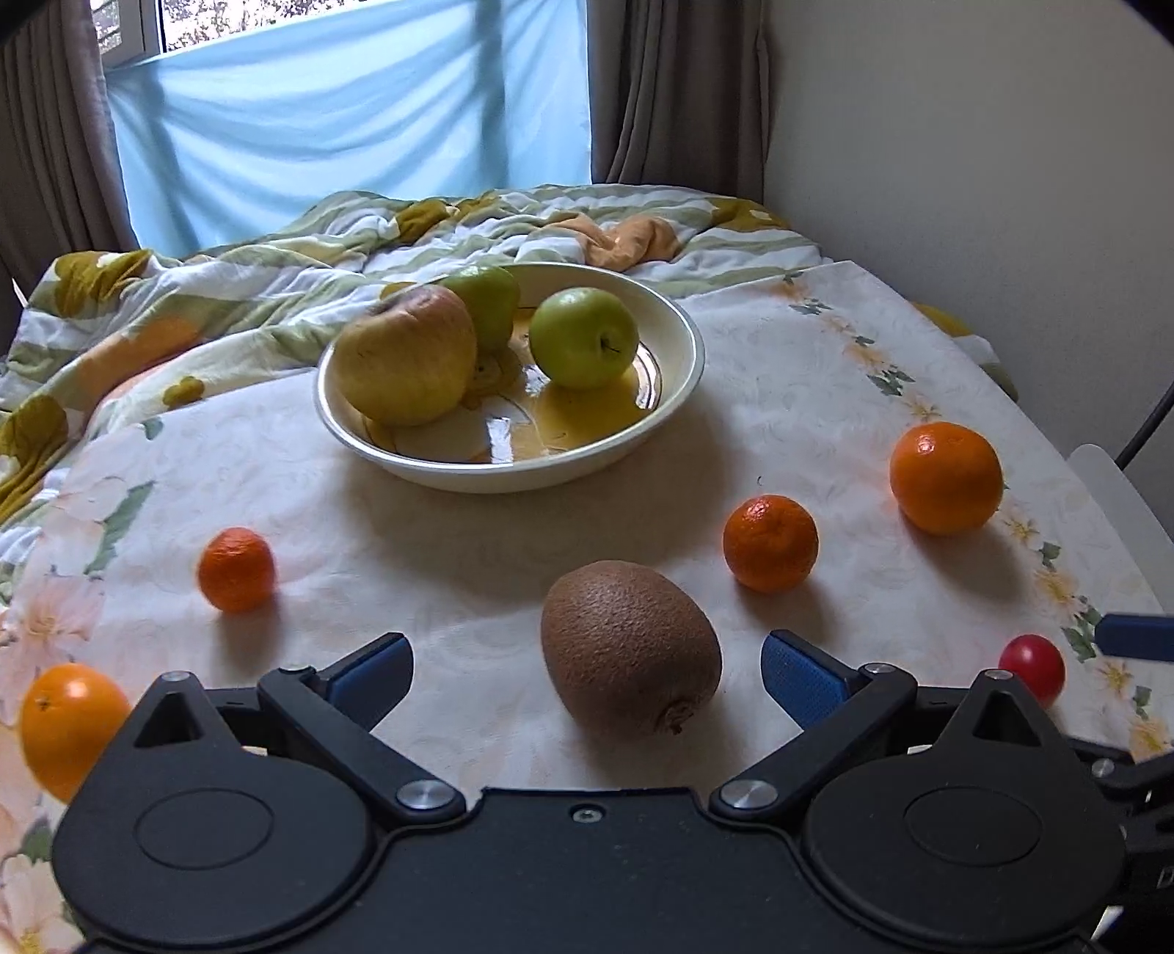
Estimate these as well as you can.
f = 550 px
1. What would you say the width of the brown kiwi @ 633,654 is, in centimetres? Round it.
Looks like 5 cm.
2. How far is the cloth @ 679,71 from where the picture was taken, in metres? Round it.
I'd estimate 1.01 m.
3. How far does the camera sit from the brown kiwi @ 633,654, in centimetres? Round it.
15 cm from the camera.
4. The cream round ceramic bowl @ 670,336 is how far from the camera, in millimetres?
I'd say 282 mm.
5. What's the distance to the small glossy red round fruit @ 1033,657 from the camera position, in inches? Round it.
6 in.
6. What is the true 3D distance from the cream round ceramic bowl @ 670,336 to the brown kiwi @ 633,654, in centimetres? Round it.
Roughly 19 cm in a straight line.
